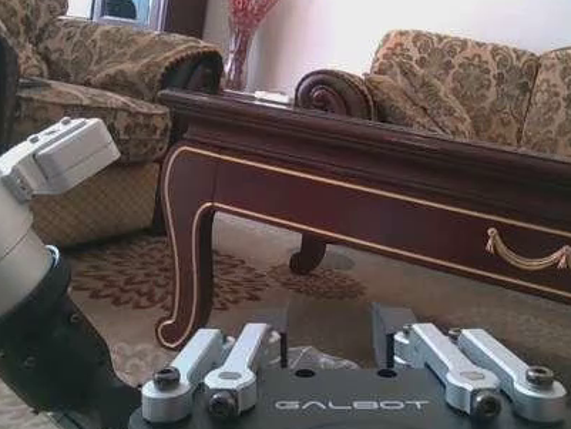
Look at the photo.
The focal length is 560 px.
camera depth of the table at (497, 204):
85.8 cm
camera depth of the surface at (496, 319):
162.0 cm
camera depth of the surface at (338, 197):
96.1 cm
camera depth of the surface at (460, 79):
249.7 cm
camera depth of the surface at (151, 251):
171.2 cm
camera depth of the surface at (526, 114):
242.5 cm
